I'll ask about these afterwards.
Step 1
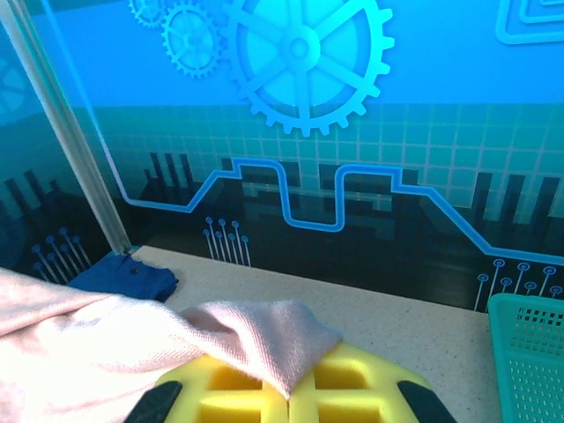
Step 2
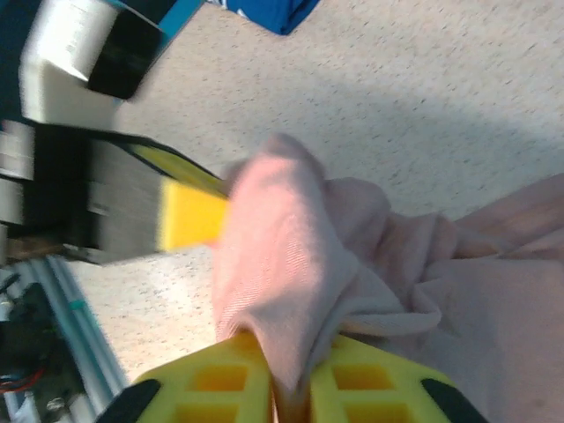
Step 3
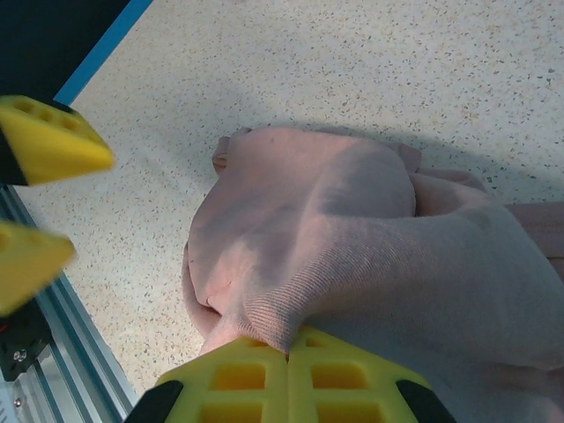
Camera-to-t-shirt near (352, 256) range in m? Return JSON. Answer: {"result_m": 0.096}
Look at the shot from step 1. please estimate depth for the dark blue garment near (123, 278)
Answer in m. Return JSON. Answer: {"result_m": 0.828}
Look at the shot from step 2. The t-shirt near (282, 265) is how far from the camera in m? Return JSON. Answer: {"result_m": 0.090}
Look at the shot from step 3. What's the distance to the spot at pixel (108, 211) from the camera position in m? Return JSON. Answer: {"result_m": 0.442}
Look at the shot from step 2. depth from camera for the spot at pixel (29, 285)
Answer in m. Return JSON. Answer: {"result_m": 0.497}
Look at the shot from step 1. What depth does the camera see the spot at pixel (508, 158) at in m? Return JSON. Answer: {"result_m": 0.507}
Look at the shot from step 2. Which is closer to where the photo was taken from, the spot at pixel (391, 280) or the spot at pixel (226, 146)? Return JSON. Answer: {"result": "spot at pixel (391, 280)"}
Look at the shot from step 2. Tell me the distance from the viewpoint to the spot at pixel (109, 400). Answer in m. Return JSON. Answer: {"result_m": 0.389}
